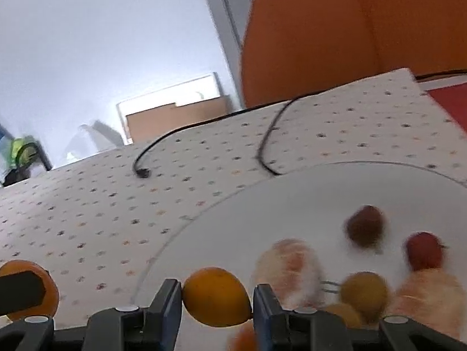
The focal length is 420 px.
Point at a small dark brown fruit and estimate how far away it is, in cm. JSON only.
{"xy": [365, 226], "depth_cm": 24.5}
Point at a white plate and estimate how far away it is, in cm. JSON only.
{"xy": [309, 203], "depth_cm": 27.9}
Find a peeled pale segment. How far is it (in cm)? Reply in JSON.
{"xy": [431, 297], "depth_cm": 17.9}
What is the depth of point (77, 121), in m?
1.871
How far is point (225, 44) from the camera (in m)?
1.628
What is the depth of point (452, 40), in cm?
59.2
